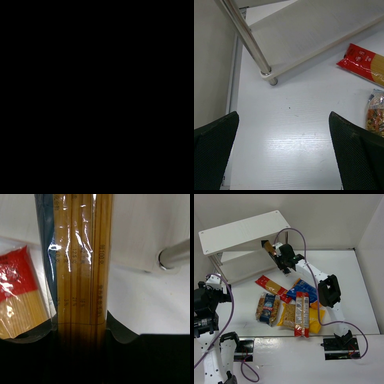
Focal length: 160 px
What's the depth to the pack located at [80, 257]? Measure in centimetres. Number only.
=> 7.6
nearer the camera? point [51, 266] or point [181, 333]
=> point [51, 266]
Give an estimate of the distance between the pack located at [80, 257] and point [146, 322]. Measure in centimetres. Number only.
=> 23.4
